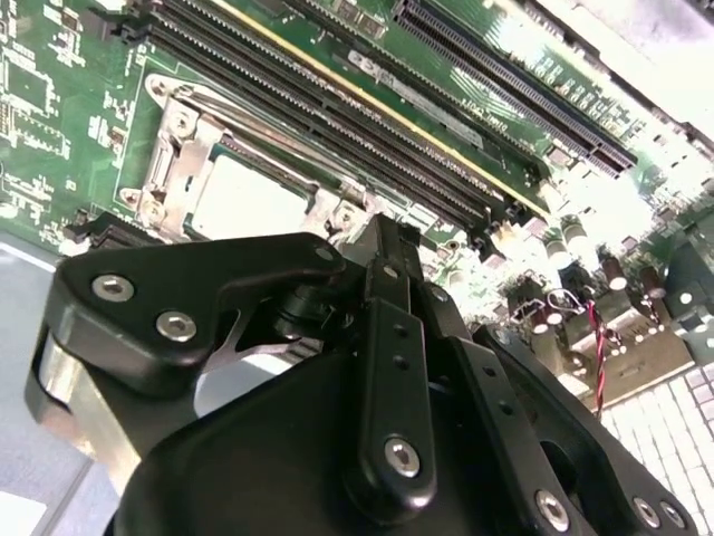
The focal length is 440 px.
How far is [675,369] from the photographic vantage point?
0.526 ft

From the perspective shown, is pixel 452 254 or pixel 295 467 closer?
pixel 295 467

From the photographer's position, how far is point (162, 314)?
0.071m

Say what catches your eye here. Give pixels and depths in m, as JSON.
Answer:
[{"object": "cpu", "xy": [249, 202], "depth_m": 0.174}]

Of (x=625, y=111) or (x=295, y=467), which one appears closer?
(x=295, y=467)

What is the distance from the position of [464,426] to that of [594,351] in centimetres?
13.3

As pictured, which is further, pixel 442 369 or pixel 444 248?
pixel 444 248

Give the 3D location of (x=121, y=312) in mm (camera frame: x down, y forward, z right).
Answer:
(7, 67, -36)

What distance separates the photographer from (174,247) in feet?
0.284

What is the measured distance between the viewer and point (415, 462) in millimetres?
63

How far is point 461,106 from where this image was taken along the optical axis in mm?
145

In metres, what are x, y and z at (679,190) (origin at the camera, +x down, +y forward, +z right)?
(-0.026, 0.153, 0.113)

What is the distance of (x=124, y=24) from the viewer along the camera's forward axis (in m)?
0.130

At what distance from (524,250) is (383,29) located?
3.93 inches

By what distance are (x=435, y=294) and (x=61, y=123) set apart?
159 mm

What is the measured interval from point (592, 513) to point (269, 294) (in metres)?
0.075

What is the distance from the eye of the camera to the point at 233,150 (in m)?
0.163

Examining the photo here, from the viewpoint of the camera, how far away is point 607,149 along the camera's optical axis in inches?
5.35
